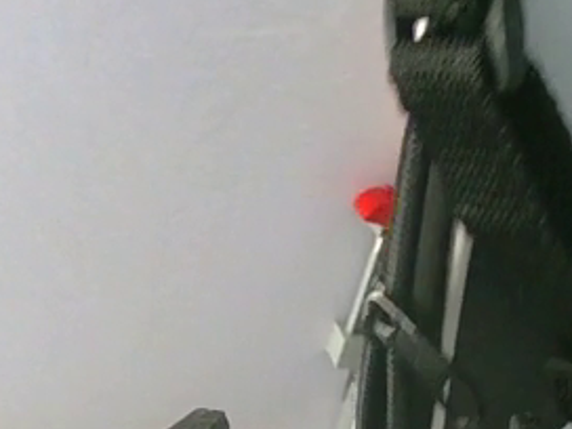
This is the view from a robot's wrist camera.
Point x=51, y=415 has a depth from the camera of 0.763 meters.
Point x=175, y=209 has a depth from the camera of 0.712 meters.
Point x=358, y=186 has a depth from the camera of 0.734 meters.
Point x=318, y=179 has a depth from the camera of 0.725 meters.
